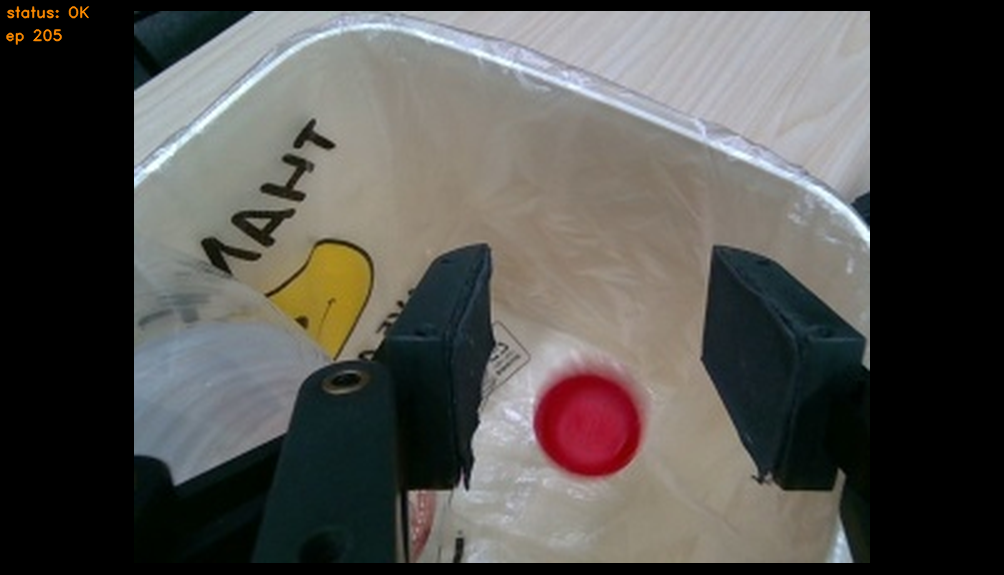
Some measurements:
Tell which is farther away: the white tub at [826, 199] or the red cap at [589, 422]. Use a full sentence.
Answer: Comparing the red cap at [589, 422] and the white tub at [826, 199], the more distant object is the red cap.
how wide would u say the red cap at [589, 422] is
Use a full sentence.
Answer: Measured across, the red cap at [589, 422] comes to 46 mm.
